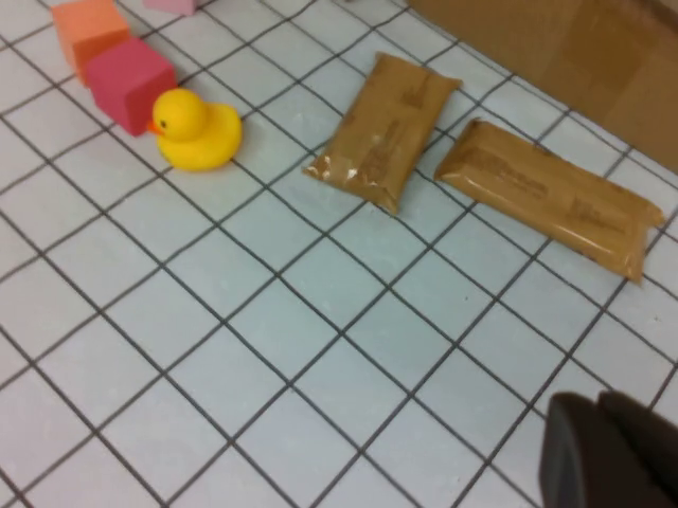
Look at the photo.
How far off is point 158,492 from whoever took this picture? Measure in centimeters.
Around 29.3 centimeters.
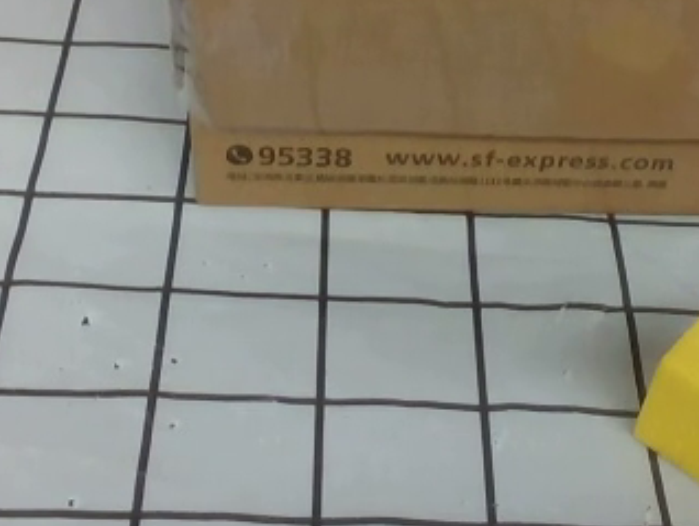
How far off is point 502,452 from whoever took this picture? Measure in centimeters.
Around 39.0 centimeters.
